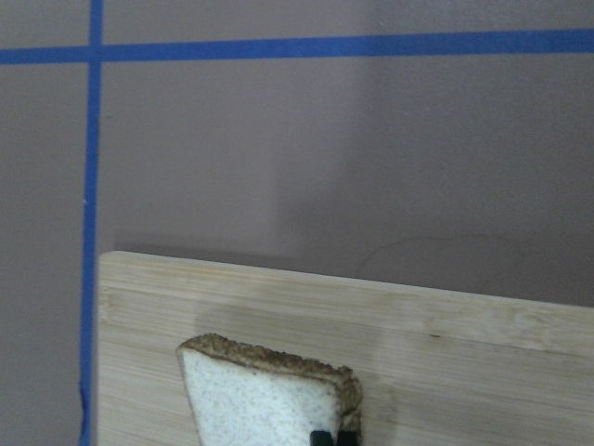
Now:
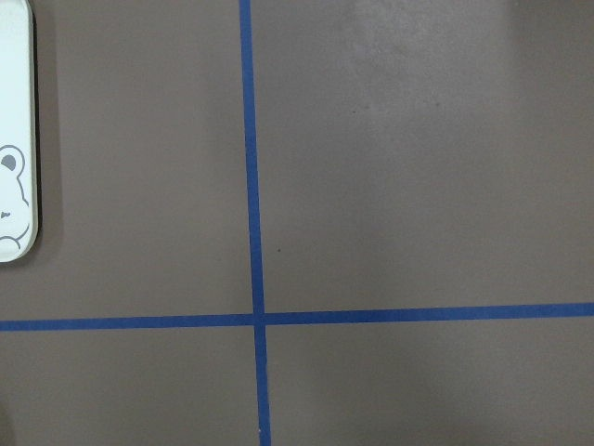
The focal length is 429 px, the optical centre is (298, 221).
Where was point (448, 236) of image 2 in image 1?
out of view
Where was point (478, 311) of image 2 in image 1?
[378, 41]
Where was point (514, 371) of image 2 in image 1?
[416, 134]
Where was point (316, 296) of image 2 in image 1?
[165, 21]
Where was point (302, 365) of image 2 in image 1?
[139, 117]
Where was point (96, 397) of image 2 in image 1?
out of view
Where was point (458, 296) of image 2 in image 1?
[353, 18]
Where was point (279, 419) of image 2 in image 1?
[107, 188]
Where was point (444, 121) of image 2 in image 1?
out of view
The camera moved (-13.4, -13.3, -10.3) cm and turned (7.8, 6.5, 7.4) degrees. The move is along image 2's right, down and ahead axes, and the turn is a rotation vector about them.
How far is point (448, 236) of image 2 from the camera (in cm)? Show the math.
In image 1: out of view, so can't triangulate
Depth by eye ≈ 33.8 cm
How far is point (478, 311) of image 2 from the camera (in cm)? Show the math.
In image 1: (378, 41)
Lens distortion: small
Without the rotation = (378, 41) rotated by (-7.8, -6.5, -7.4) degrees = (307, 103)
Disparity in y = 103 − 311 = -208 px
Pixels from centre = 103 − 221 = -118 px
Depth = (focal length × move down − pixels from centre × move ahead) / disparity = (429 × (-13.3) − (-118) × (-10.3)) / (-208) = (-5705.7 − 1215.4) / (-208) = -6921.1 / (-208) = 33.3 cm
